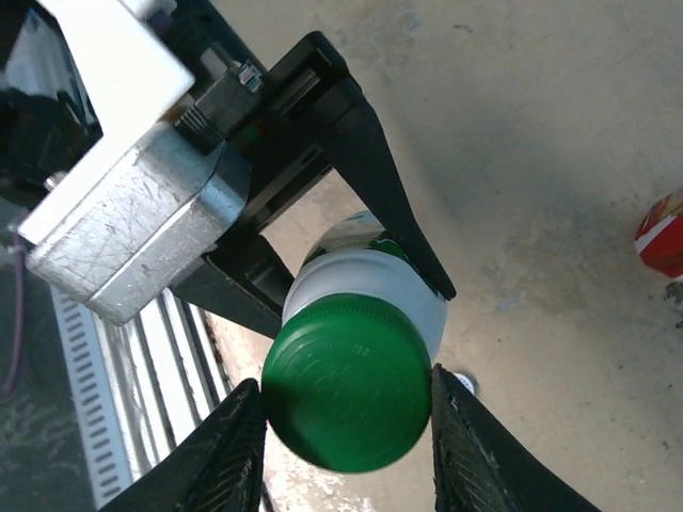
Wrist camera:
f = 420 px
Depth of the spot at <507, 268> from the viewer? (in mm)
About 375 mm

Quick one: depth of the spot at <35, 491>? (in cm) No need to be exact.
About 39 cm

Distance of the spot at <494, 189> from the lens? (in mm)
About 396 mm

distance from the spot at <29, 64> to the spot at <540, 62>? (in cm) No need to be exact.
About 62 cm

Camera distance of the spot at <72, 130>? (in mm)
About 373 mm

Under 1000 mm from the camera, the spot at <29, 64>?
Yes

